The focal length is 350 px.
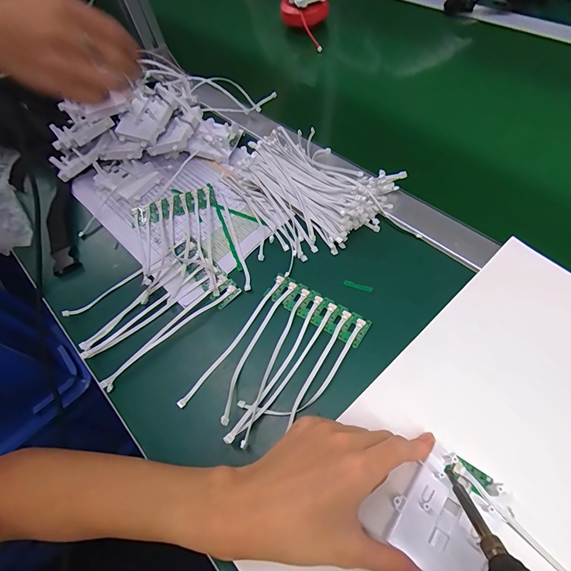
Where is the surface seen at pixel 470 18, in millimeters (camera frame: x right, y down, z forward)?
(321, -463, 599)

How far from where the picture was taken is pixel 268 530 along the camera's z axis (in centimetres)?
22.0

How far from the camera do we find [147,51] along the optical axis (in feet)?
1.787

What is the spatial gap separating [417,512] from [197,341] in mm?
240

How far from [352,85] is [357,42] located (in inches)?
4.56

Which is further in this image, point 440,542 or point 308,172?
point 308,172

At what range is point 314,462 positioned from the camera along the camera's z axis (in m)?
0.235

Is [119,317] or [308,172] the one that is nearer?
[119,317]

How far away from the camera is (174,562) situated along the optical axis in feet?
1.193

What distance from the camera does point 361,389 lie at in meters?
0.311

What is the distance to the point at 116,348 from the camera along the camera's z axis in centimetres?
36.0

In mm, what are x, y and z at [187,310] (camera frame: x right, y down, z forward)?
(-104, 27, 369)

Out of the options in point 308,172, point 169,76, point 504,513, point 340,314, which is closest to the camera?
point 504,513

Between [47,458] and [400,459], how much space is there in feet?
0.967

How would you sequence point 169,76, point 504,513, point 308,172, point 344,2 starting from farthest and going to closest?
point 344,2 → point 169,76 → point 308,172 → point 504,513

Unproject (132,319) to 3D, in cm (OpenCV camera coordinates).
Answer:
(-16.5, 3.6, 37.2)

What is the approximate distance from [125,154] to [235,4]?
88.5 centimetres

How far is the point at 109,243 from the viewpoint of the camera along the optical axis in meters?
0.434

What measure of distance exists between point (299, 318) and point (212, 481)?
0.162 metres

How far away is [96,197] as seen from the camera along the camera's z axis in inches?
18.50

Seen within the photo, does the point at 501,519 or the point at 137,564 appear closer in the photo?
the point at 501,519

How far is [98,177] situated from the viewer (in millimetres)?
475

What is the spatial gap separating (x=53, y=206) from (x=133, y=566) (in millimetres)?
434
